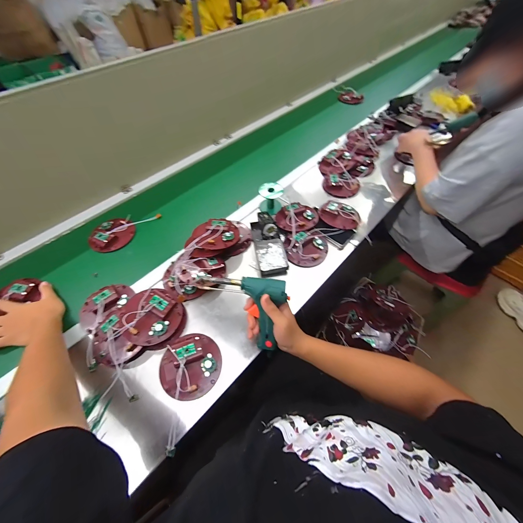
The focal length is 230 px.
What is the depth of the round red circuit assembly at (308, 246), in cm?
60.7
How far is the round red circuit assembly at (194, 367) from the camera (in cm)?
45.0
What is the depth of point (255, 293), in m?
0.435
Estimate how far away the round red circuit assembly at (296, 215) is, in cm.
64.8
